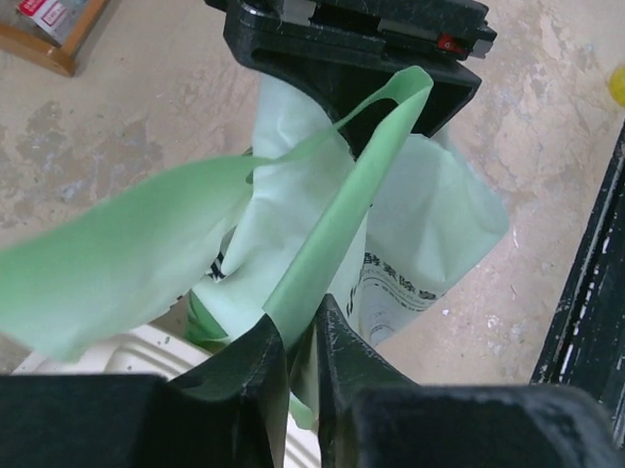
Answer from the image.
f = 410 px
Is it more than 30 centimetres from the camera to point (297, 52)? no
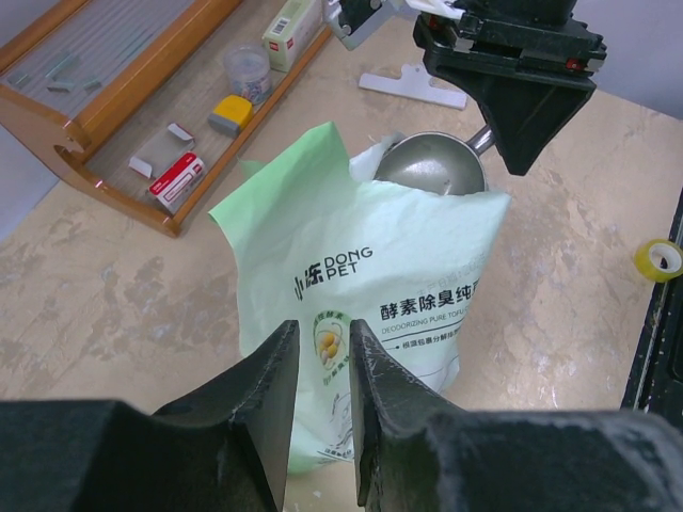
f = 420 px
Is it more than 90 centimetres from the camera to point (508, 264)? no
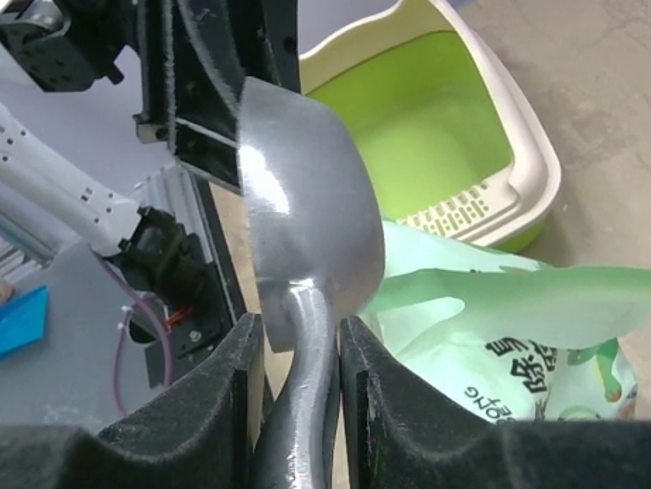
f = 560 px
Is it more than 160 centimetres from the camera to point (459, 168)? no
